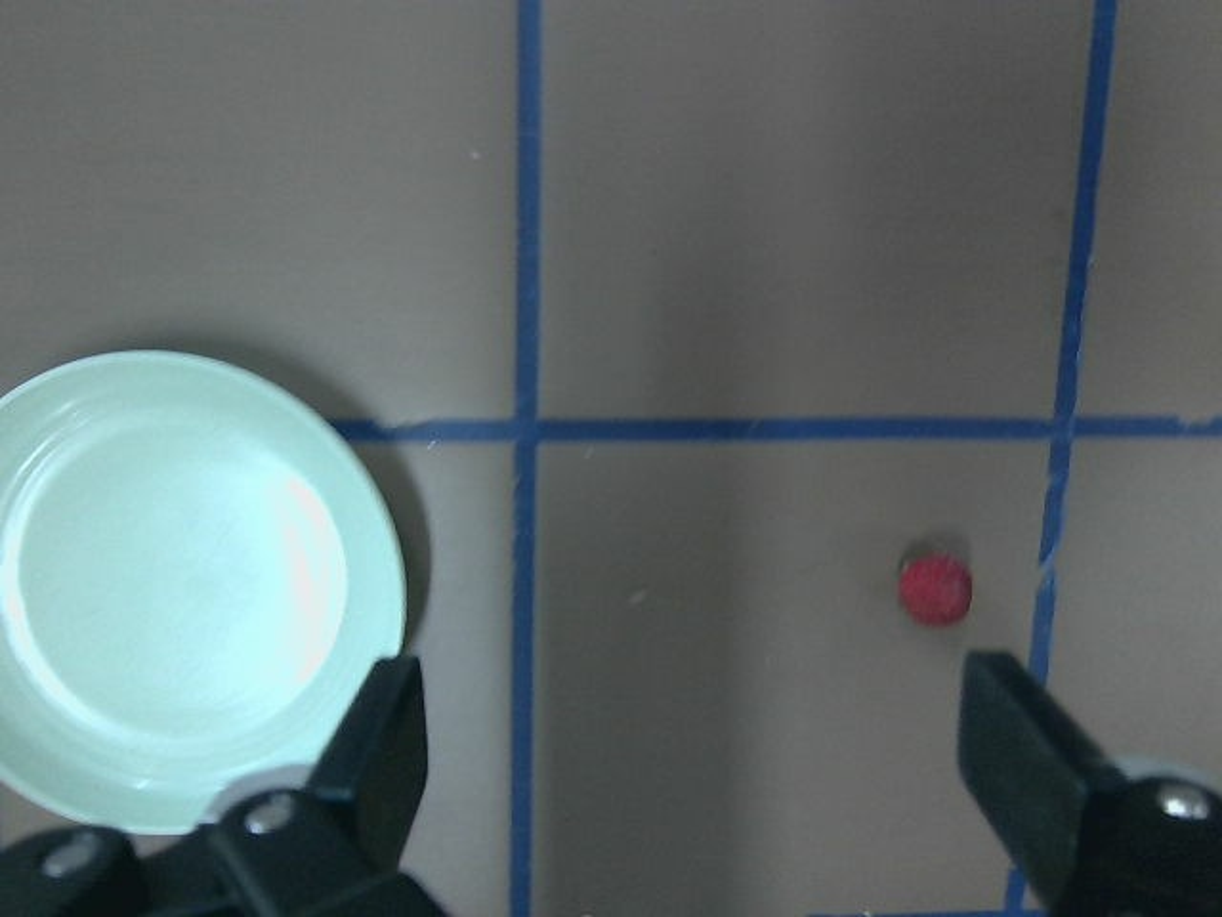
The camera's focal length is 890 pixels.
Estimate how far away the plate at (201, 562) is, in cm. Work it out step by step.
True size ~ 19.2 cm
Edges: (202, 358), (202, 810)
Size in pixels = 810 - 358 = 452 px
Depth = focal length * true size / size in pixels = 890 * 19.2 / 452 = 37.8 cm
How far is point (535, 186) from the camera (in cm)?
36.9
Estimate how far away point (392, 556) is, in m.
0.370
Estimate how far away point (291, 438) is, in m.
0.365
